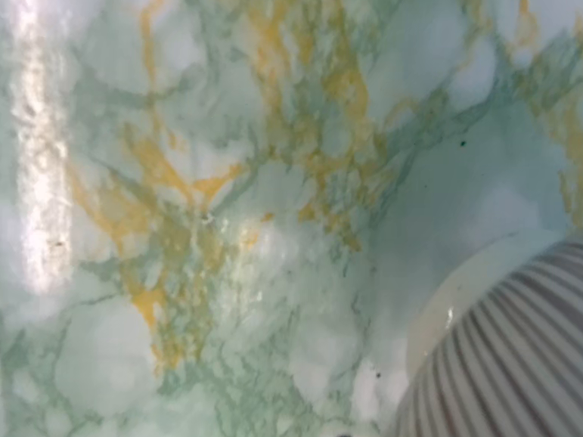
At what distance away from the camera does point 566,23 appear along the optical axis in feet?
0.326

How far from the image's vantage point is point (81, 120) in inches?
4.11

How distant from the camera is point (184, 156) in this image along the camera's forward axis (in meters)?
0.109

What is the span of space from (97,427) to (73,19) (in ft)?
0.320

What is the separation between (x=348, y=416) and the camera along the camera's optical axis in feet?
0.503

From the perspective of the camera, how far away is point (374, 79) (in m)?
0.103

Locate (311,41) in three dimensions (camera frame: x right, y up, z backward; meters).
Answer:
(0.005, 0.033, -0.099)

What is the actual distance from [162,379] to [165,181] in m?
0.053

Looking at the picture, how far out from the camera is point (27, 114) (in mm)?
103

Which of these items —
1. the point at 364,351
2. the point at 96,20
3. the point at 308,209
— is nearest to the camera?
the point at 96,20

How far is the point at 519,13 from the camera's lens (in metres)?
0.098

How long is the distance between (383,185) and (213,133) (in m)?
0.039

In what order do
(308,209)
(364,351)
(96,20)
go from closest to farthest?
1. (96,20)
2. (308,209)
3. (364,351)

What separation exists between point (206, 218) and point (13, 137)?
3.9 cm

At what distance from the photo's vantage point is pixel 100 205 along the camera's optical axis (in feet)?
0.373

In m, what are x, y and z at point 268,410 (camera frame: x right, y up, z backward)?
(-0.005, -0.049, -0.149)

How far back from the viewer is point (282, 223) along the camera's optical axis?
0.391ft

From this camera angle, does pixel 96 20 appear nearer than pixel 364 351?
Yes

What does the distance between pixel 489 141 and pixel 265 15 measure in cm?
5.7

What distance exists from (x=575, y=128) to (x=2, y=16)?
120mm

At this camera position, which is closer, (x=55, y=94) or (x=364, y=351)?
(x=55, y=94)

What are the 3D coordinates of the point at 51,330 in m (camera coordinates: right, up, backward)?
(-0.053, -0.023, -0.129)

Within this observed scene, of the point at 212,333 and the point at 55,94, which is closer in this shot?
the point at 55,94
